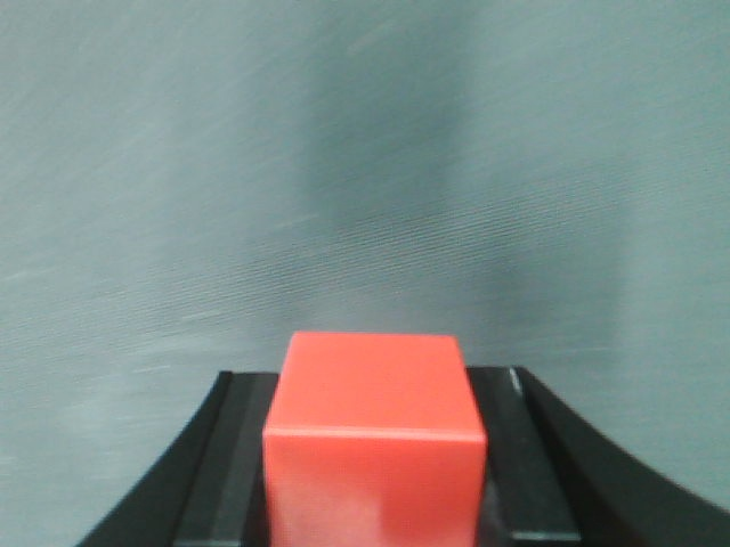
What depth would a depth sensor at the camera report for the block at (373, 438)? About 8.1 cm from the camera.
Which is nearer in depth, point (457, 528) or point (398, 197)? Looks like point (457, 528).
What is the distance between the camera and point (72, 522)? About 21.0 cm.
